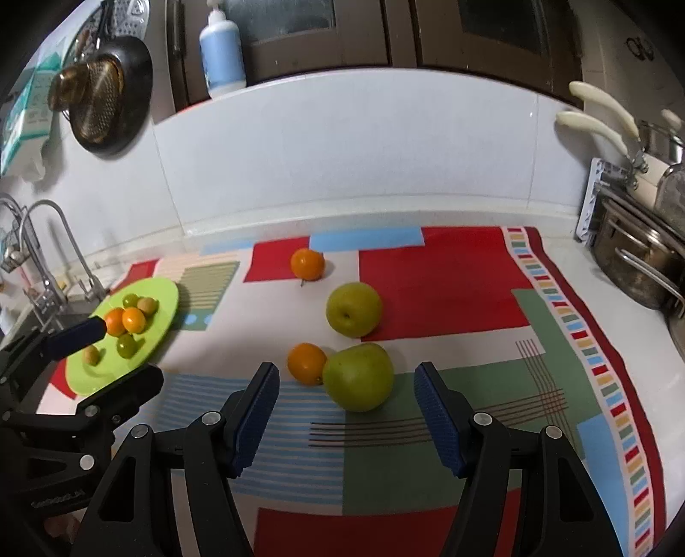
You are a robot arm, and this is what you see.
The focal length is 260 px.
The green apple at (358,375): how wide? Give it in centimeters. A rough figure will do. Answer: 5 cm
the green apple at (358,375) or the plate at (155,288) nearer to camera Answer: The green apple
